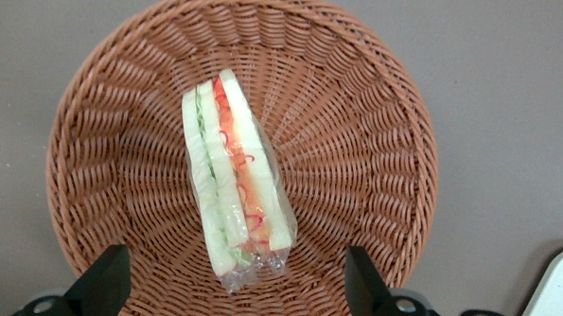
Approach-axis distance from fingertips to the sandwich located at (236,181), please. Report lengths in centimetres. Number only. 6.1
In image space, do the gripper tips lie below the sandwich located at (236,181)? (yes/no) Yes.
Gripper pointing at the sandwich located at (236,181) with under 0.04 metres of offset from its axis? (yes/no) Yes.
